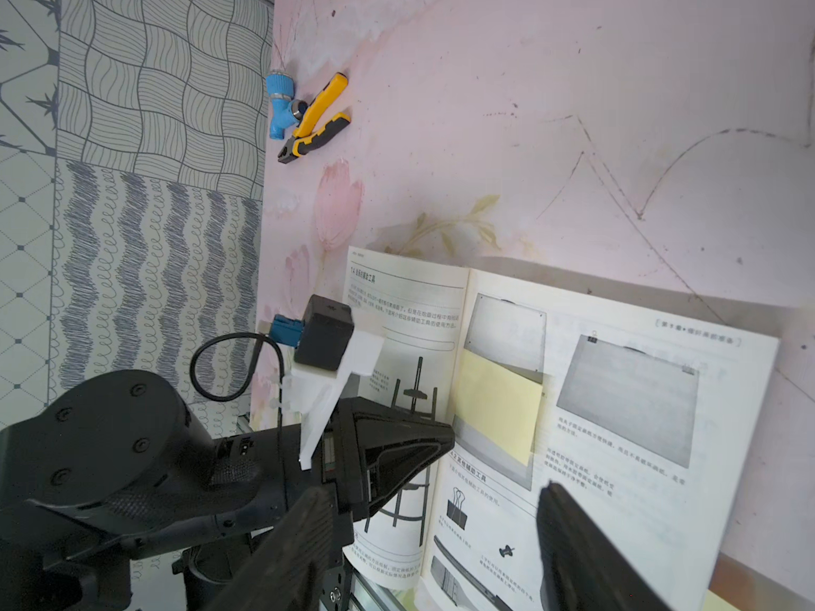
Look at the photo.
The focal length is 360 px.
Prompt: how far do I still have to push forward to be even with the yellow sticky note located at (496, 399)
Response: Looking down the gripper's axis, the fingertips are behind the yellow sticky note located at (496, 399) by 0.141 metres.

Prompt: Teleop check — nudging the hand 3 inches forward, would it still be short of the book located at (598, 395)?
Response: yes

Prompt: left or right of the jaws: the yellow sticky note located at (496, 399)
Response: Measured against the claw, the yellow sticky note located at (496, 399) lies right.

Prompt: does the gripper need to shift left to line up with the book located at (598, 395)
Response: no

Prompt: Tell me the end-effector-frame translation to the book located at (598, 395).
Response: In the end effector's own frame, reaching the book located at (598, 395) takes a move of 0.100 metres to the right, 0.055 metres down and 0.106 metres forward.

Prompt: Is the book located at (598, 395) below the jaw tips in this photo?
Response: No.

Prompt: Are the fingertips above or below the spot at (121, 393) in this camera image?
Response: In the camera image, the fingertips are below the spot at (121, 393).

